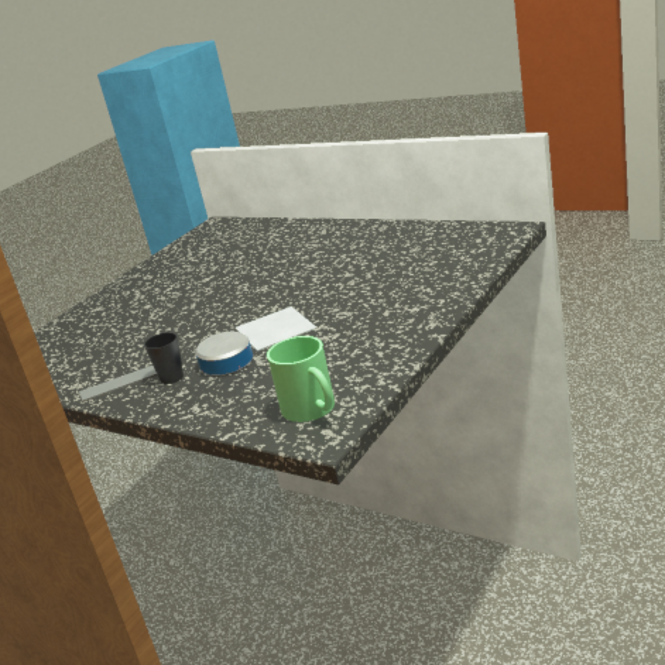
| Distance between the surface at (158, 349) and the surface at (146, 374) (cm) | 8.9 cm |
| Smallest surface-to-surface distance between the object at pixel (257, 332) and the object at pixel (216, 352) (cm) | 1.0 cm |
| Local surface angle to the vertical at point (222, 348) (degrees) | 89 deg |
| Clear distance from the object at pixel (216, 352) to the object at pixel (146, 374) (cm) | 6.2 cm |
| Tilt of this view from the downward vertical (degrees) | 63 deg |
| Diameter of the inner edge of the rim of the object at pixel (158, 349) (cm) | 4.7 cm |
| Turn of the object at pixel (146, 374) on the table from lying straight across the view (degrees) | 23 deg |
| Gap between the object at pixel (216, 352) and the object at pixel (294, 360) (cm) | 12.8 cm |
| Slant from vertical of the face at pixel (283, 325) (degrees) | 90 deg |
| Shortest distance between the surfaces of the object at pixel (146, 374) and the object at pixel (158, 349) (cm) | 1.0 cm |
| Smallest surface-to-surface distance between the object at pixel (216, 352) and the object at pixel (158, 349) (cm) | 2.3 cm |
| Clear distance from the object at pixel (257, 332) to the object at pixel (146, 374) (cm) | 14.4 cm |
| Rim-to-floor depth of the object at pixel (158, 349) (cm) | 6.3 cm |
